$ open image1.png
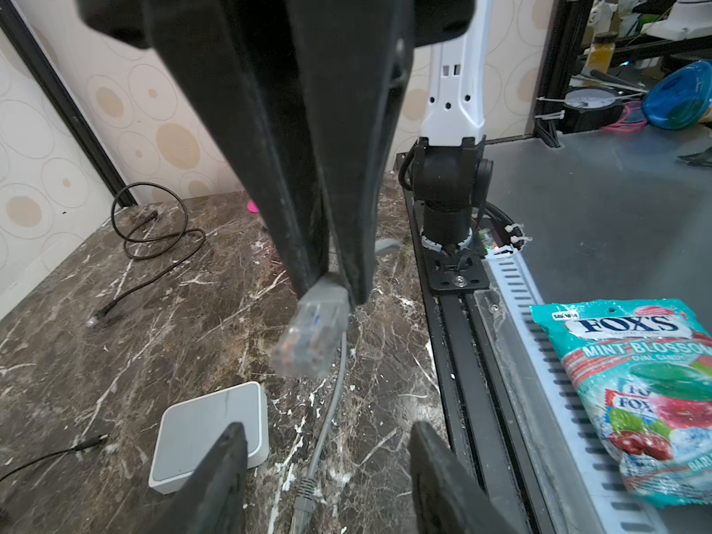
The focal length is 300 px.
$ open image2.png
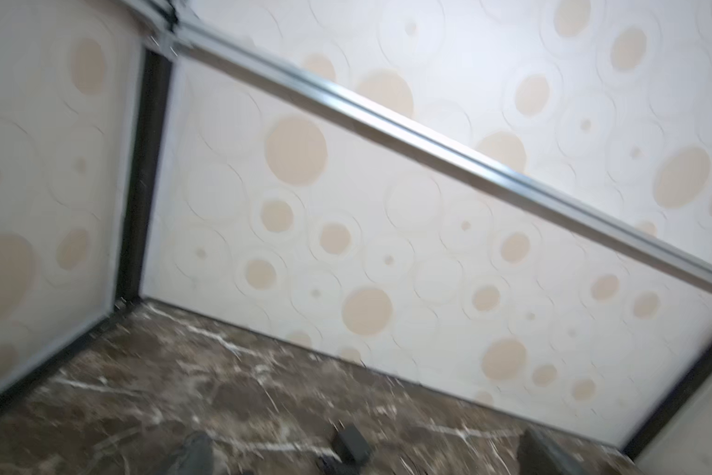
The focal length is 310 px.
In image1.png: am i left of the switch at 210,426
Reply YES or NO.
NO.
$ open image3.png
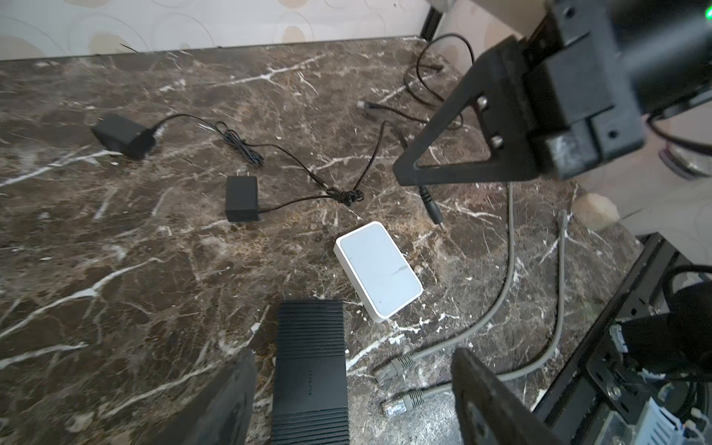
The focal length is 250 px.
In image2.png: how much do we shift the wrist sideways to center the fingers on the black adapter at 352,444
1.1 cm to the left.
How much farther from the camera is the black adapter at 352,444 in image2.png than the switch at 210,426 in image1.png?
14.0 cm.
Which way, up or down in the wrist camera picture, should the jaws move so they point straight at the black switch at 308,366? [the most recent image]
Down.
